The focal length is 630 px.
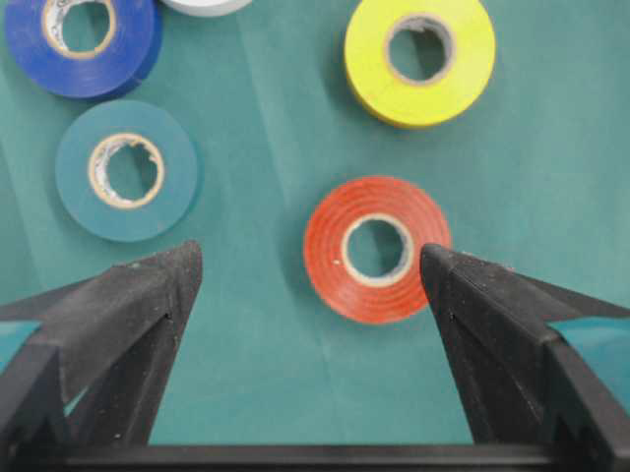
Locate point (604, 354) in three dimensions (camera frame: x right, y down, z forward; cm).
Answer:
(4.3, 1.8, 9.2)

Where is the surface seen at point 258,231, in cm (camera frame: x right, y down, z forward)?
(-2.9, -0.1, 33.4)

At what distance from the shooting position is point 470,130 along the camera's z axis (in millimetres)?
334

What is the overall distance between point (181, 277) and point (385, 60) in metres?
0.209

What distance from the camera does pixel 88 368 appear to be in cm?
9.3

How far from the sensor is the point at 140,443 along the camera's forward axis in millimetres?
124

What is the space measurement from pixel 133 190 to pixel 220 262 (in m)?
0.060

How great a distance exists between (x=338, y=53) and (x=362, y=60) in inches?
0.95

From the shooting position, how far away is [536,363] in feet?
0.328

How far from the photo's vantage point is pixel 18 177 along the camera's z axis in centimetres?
33.1

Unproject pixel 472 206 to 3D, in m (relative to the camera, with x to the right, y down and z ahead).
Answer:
(0.086, -0.014, 0.335)

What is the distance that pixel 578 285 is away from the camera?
337mm

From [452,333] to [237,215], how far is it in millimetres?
206

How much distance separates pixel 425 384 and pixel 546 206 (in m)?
0.116

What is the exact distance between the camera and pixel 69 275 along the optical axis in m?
0.333

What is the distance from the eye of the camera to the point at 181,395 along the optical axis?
335mm

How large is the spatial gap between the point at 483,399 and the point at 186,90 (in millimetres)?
253

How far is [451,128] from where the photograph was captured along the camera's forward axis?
0.334m
